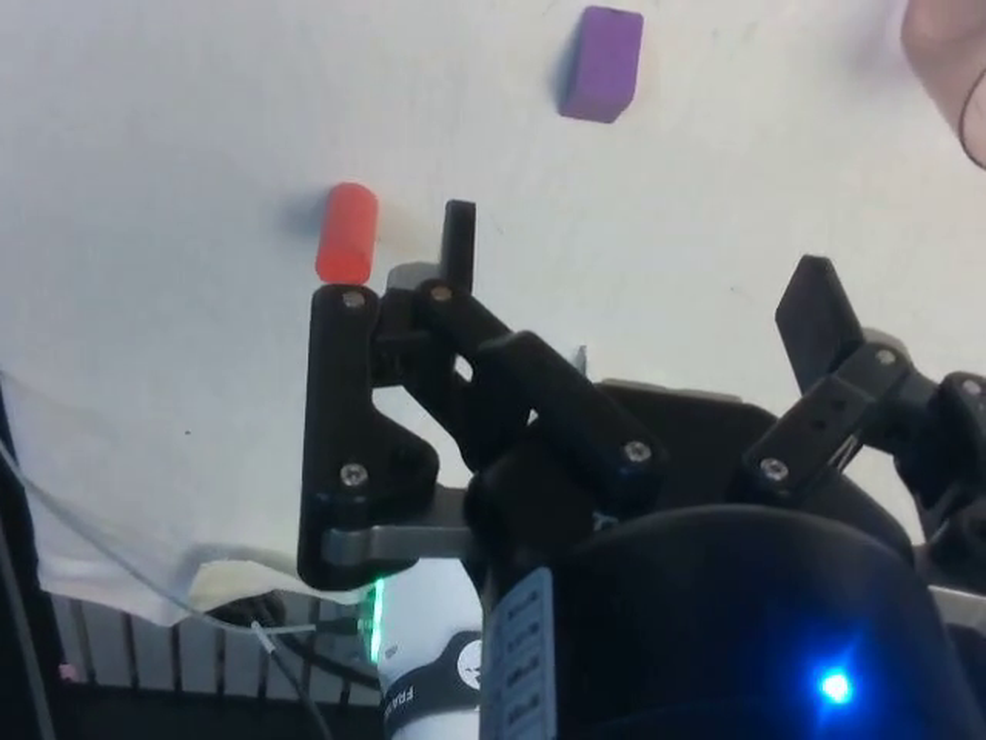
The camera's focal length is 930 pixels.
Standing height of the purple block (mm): 29
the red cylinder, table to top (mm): 64
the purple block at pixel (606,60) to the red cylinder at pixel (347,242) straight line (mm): 154
